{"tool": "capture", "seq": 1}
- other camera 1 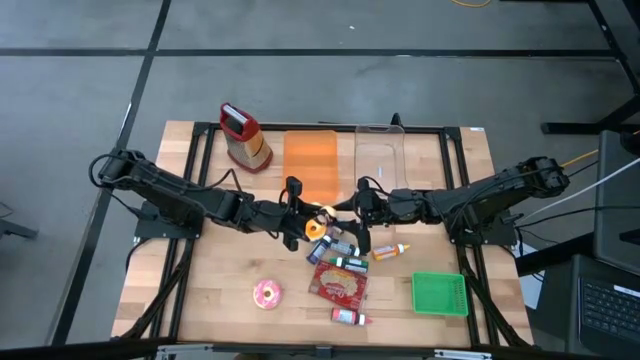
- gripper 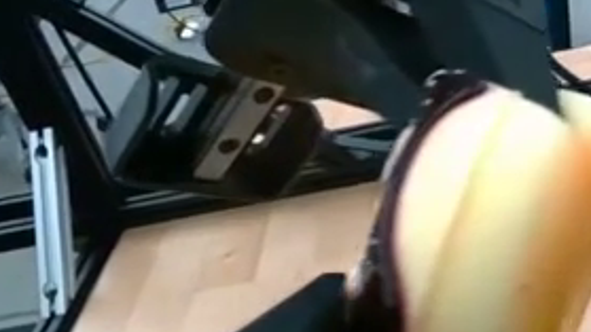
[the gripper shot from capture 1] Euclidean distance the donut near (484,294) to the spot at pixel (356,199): 0.490 meters
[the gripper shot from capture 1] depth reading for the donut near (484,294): 0.088 meters
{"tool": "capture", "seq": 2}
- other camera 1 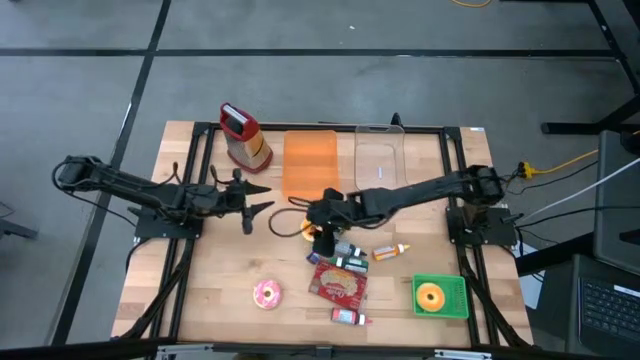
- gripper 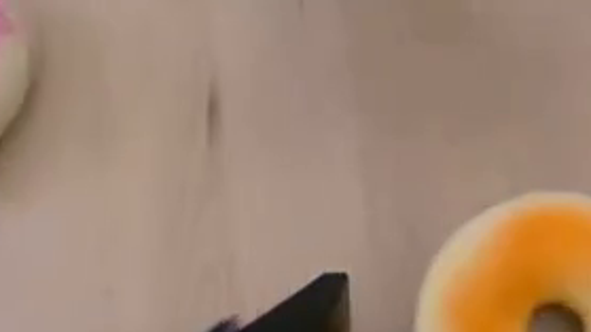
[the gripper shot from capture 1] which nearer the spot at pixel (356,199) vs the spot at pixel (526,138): The spot at pixel (526,138)
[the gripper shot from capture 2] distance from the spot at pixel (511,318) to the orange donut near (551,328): 0.018 meters
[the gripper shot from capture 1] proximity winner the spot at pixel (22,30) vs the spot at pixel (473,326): The spot at pixel (473,326)
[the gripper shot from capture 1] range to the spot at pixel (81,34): 0.562 meters
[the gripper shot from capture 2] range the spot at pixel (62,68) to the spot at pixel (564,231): 0.191 meters
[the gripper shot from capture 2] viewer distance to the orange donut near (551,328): 0.193 meters
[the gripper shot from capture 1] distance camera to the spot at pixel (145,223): 0.647 meters
